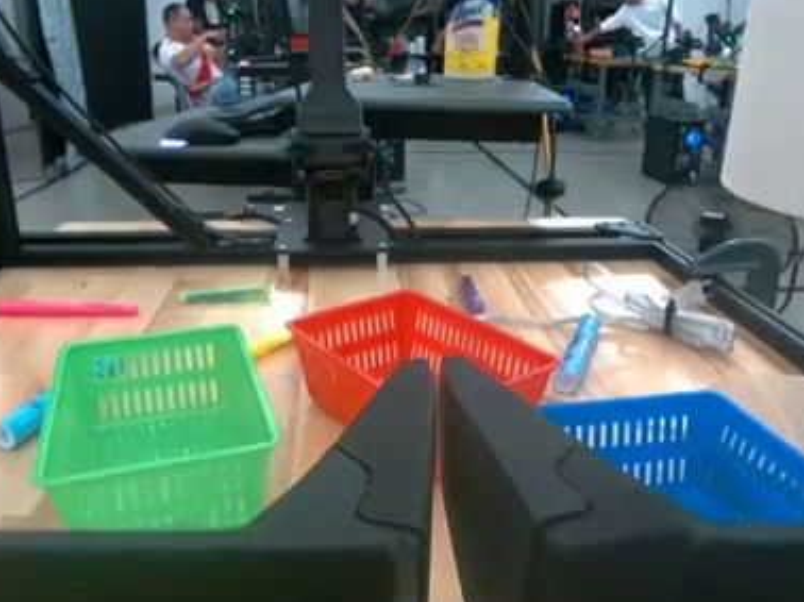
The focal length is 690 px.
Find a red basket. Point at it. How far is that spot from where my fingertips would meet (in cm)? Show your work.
Where the fingertips would meet: pixel (436, 386), depth ~ 10.9 cm
Red basket: pixel (369, 335), depth ~ 50.9 cm
Forward = object depth - fingertip depth = 50.9 - 10.9 = 40.0 cm
Right of the fingertips ~ -1.1 cm
Down from the fingertips ~ 3.0 cm
Distance = sqrt(forward**2 + right**2 + down**2) = sqrt(40.0**2 + (-1.1)**2 + 3.0**2) = 40.1 cm
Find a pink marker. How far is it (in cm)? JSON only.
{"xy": [9, 307], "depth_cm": 63.1}
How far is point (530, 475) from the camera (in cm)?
6.7
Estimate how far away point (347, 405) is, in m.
0.438
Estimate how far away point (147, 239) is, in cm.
78.9
